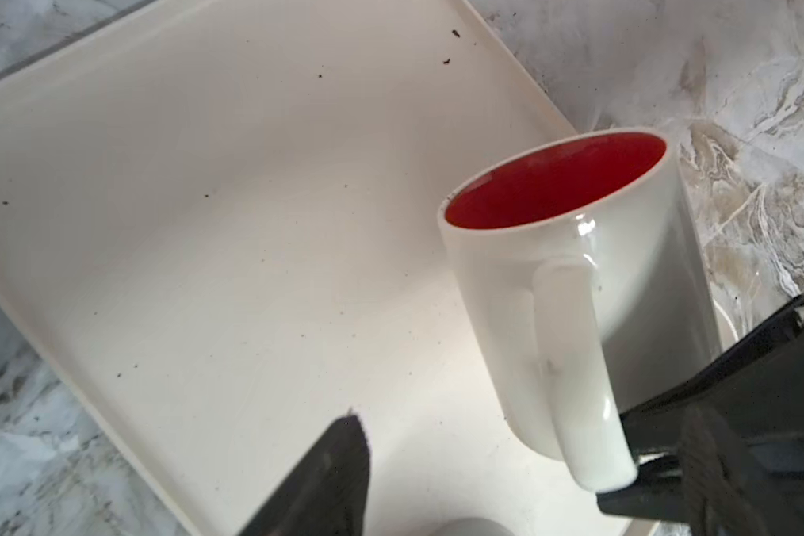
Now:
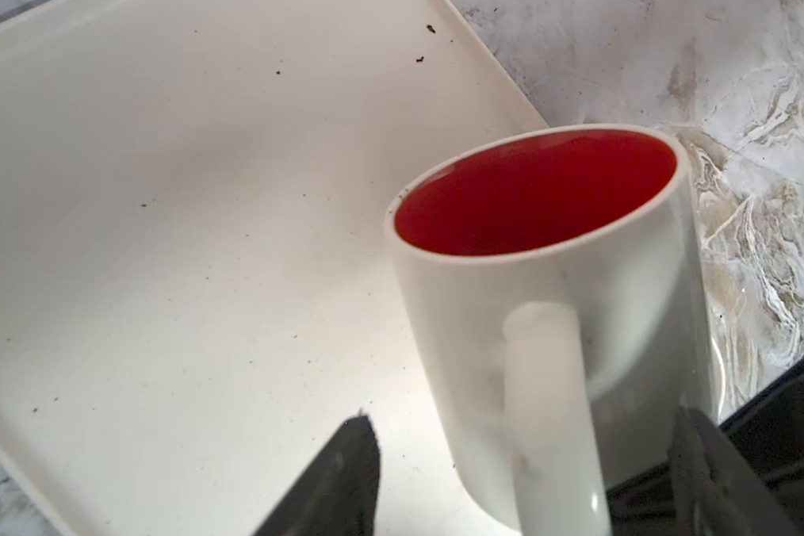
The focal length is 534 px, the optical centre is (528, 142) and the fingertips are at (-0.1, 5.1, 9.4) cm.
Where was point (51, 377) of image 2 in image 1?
[131, 346]
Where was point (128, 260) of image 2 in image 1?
[195, 245]
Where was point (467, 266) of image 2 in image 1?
[499, 234]
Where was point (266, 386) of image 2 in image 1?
[316, 357]
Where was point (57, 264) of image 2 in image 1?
[135, 249]
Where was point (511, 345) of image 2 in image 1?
[537, 292]
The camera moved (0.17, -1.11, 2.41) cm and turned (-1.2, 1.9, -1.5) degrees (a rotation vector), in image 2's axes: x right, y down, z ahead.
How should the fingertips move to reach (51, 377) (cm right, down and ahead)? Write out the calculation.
Match in image 1: (131, 346)
Lens distortion: small
Without the rotation = (131, 346) rotated by (1.2, -1.9, 1.5) degrees = (101, 328)
Disparity in x = 101 − 51 = 50 px
Pixels from centre = 101 − 528 = -427 px
Depth = (focal length × move right − pixels from centre × move ahead) ÷ disparity = (534 × 0.17 − (-427) × 2.41) ÷ 50 = (90.78 − (-1029.07)) ÷ 50 = 1119.85 ÷ 50 = 22.4 cm
Right of the camera ≈ -20.1 cm
Down from the camera ≈ 9.1 cm
From the fingertips = (right, down, depth) − fingertips = (-20.1, 9.1, 22.4) − (-0.1, 5.1, 9.4) = (-20.0, 4.0, 13.0) cm
Is that point where the fingertips would close? no
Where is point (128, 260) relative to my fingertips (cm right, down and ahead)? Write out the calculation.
Match in image 1: (195, 245)
Lens distortion: small
Without the rotation = (195, 245) rotated by (1.2, -1.9, 1.5) degrees = (169, 226)
Disparity in x = 169 − 128 = 41 px
Pixels from centre = 169 − 528 = -359 px
Depth = (focal length × move right − pixels from centre × move ahead) ÷ disparity = (534 × 0.17 − (-359) × 2.41) ÷ 41 = (90.78 − (-865.19)) ÷ 41 = 955.97 ÷ 41 = 23.3 cm
Right of the camera ≈ -17.5 cm
Down from the camera ≈ 4.8 cm
From the fingertips = (right, down, depth) − fingertips = (-17.5, 4.8, 23.3) − (-0.1, 5.1, 9.4) = (-17.4, -0.3, 13.9) cm
Is that point where the fingertips would close? no
